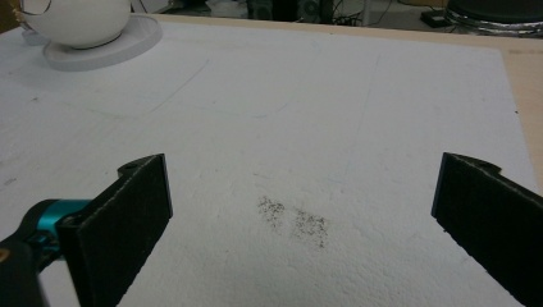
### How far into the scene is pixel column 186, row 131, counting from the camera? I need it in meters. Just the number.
0.263

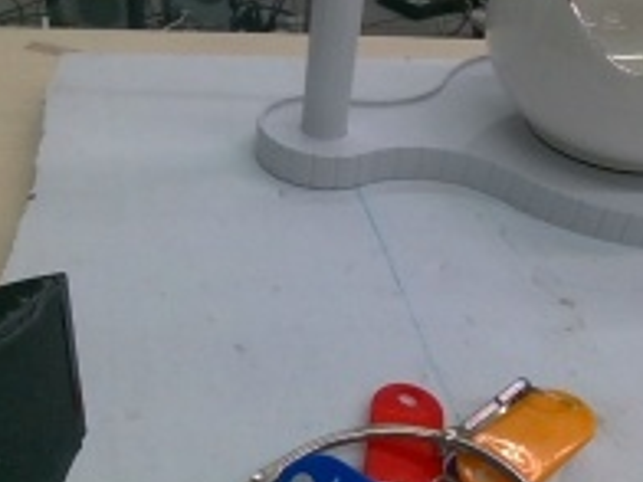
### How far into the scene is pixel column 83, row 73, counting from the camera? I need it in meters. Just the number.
0.367

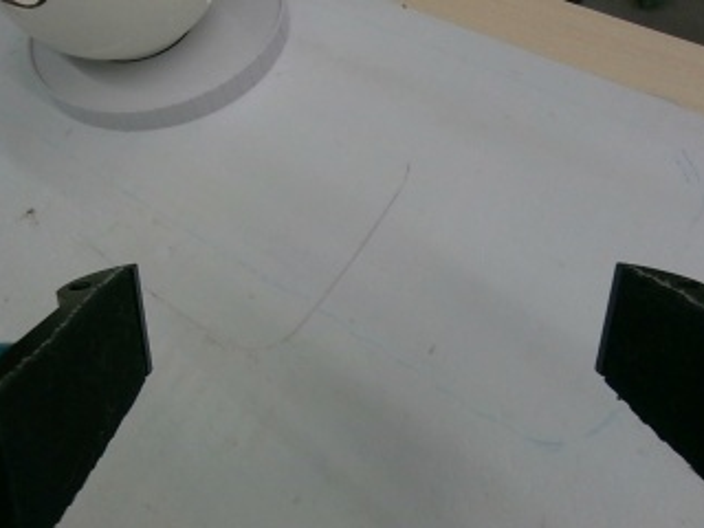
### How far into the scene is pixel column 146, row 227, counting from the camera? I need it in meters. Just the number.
0.247

